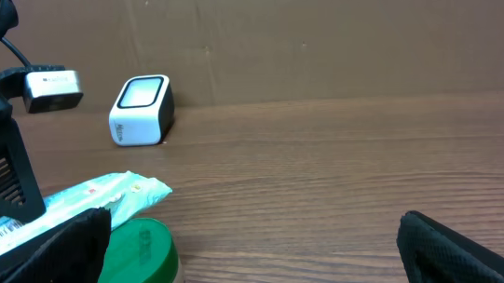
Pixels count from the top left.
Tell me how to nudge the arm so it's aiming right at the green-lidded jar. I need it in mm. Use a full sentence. Centering the claw on the green-lidded jar means moving it 81 millimetres left and 107 millimetres down.
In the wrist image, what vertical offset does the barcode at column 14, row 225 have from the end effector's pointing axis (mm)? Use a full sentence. Relative to where the jaws point in the wrist view, the barcode at column 14, row 225 is 105 millimetres down.
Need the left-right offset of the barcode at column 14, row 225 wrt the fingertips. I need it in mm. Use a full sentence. The arm's lateral step to align the jaws with the barcode at column 14, row 225 is 189 millimetres left.
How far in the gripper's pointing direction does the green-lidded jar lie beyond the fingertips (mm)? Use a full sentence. The along-axis distance from the fingertips to the green-lidded jar works out to 78 millimetres.
